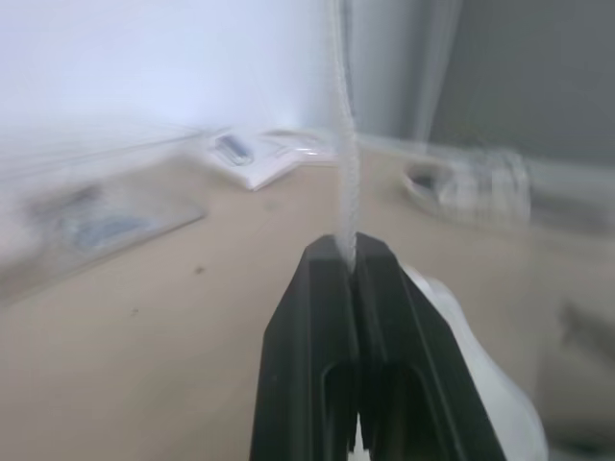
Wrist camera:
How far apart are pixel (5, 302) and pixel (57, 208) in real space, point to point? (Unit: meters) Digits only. 0.151
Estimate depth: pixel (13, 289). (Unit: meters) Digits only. 0.286
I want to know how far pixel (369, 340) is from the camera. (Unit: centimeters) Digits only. 6.3
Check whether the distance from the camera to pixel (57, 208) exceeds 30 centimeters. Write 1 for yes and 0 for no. 1
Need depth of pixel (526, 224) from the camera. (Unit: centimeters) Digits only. 44.1
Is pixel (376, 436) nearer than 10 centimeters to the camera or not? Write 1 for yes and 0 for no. 1
